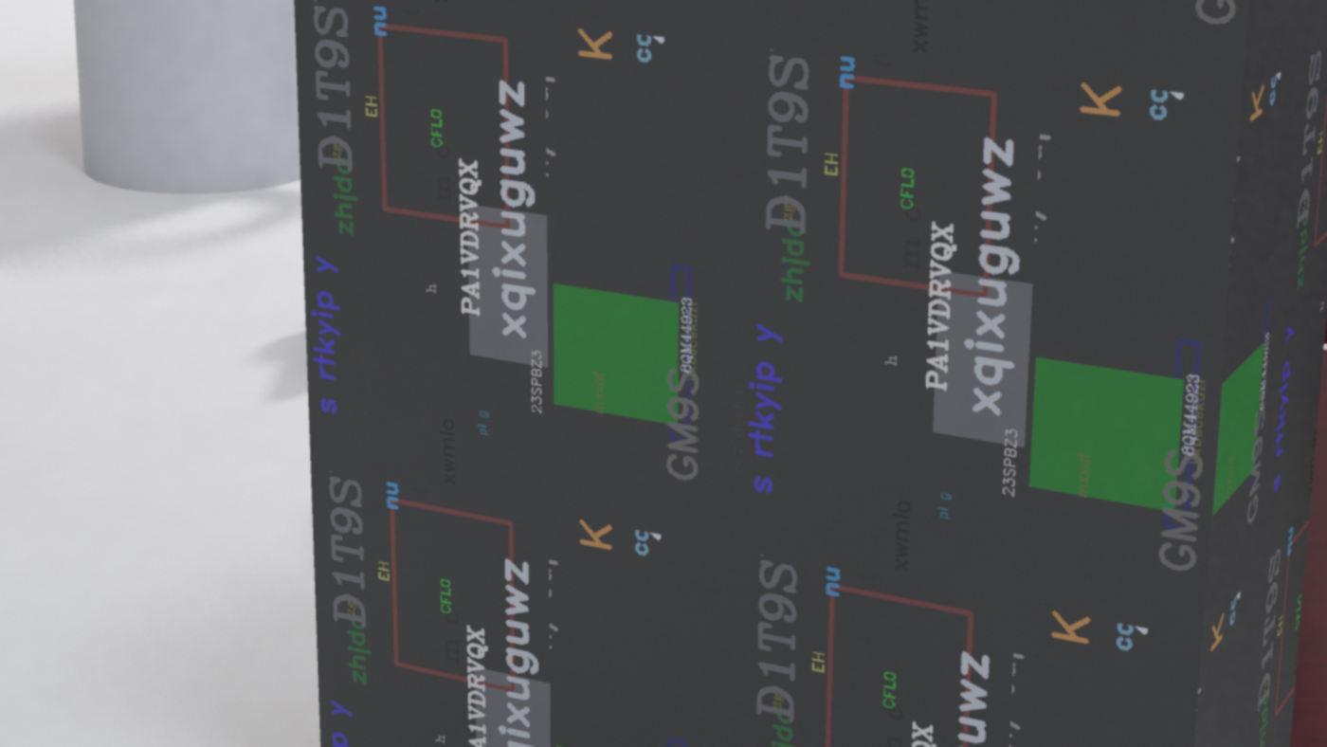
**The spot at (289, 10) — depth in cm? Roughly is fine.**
About 92 cm.

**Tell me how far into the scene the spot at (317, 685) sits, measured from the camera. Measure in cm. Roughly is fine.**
About 55 cm.

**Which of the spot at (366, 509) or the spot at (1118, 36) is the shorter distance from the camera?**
The spot at (1118, 36).

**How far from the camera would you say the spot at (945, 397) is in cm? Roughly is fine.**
About 41 cm.

